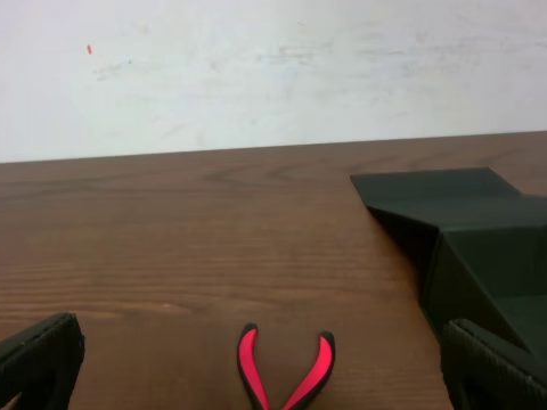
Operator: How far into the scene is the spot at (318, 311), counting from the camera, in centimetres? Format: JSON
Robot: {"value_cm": 31.6}
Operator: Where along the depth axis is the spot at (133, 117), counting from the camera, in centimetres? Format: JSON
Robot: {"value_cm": 57.1}
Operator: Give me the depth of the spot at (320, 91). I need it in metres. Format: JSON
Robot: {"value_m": 0.575}
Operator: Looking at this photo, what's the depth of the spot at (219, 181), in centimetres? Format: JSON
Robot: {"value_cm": 52.1}
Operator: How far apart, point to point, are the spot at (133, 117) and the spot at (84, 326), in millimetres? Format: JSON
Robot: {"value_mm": 361}
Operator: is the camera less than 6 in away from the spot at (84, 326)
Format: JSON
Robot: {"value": false}
